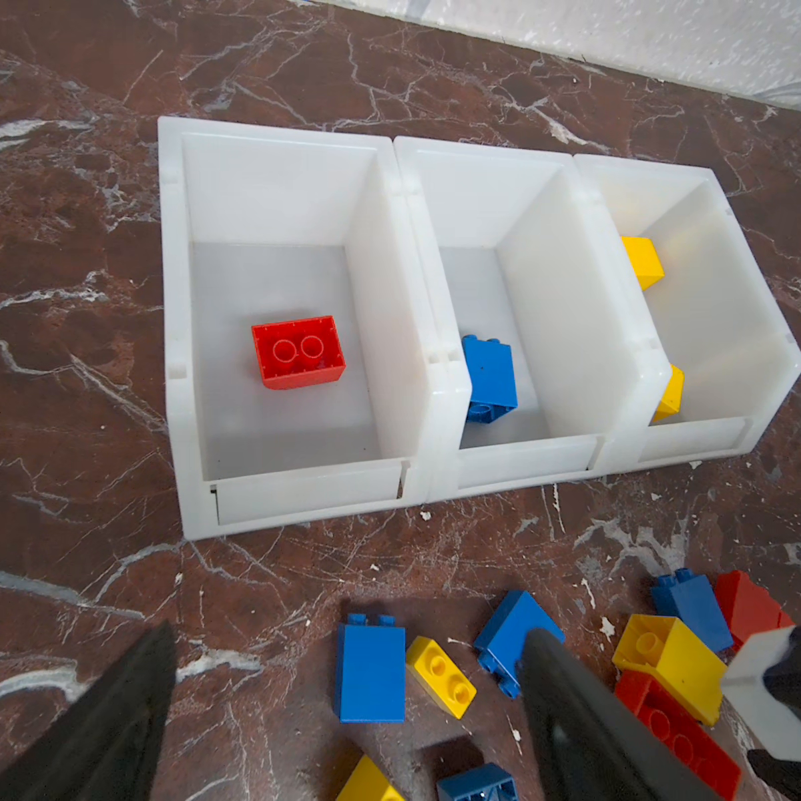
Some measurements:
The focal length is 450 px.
What is the forward (approach-axis) distance from the jaw tips to the yellow brick at [430, 665]? (in meters) No need to be exact. Reply in plain English.
Answer: Around 0.08 m to go.
how far left or right do the fingers have to go to be in line with the red lego at [297, 348]
(in meters) No need to be exact. Reply in plain English.
Answer: I'd say 0.03 m to the left.
State the distance between the gripper fingertips and the blue lego at [519, 615]. (in meters) No need to be exact. Reply in plain English.
Answer: Around 0.18 m, I'd say.
For a straight-on approach to the yellow brick at [430, 665], what lateral and vertical repositioning does the gripper need first? (in meters) No need to be exact. Reply in plain English.
Answer: Shift 0.04 m to the right and 0.12 m down.
Measured only along the gripper's pointing direction, how far away from the fingertips is the red lego at [297, 348]? (in meters) No need to be exact. Reply in plain English.
Answer: I'd say 0.18 m.
